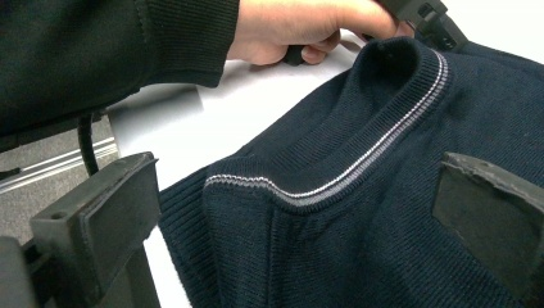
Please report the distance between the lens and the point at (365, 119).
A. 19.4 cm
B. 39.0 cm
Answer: A
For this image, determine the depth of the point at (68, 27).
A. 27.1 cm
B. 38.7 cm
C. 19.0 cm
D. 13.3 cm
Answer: D
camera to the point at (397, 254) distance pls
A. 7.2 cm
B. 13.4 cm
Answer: B
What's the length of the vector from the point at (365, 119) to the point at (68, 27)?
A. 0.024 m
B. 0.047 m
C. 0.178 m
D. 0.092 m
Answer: C
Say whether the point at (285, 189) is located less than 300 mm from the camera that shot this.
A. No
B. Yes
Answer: B
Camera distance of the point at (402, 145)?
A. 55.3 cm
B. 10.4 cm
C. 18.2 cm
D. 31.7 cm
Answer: C
